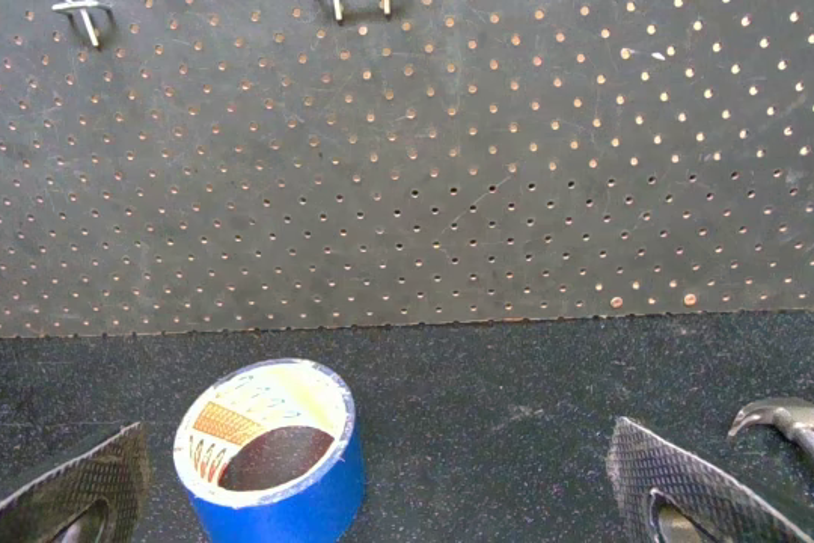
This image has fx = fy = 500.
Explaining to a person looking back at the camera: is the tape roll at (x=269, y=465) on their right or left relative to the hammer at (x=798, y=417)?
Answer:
right
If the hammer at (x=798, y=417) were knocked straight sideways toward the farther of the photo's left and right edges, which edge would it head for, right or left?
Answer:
left
